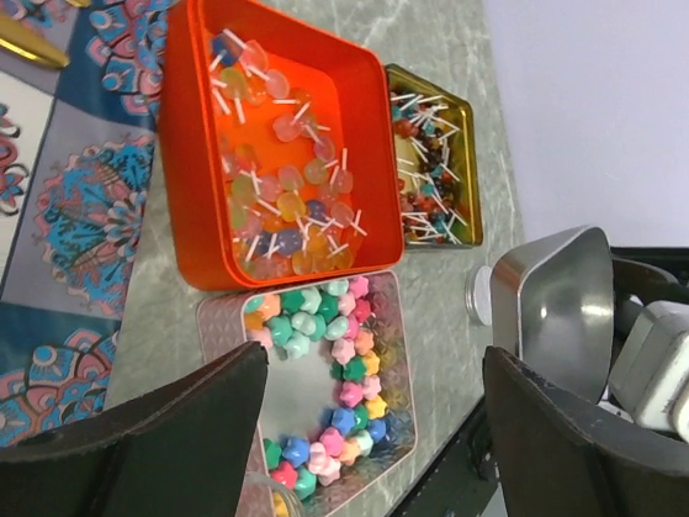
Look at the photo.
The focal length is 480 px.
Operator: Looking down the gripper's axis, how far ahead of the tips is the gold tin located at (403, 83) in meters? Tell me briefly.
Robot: The gold tin located at (403, 83) is 0.397 metres ahead.
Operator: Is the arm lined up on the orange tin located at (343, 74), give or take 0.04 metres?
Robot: no
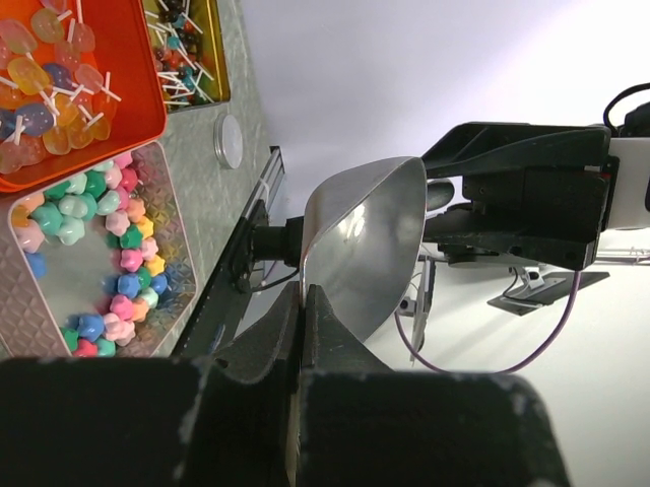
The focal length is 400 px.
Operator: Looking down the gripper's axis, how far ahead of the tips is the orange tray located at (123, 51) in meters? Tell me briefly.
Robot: The orange tray located at (123, 51) is 0.259 metres ahead.
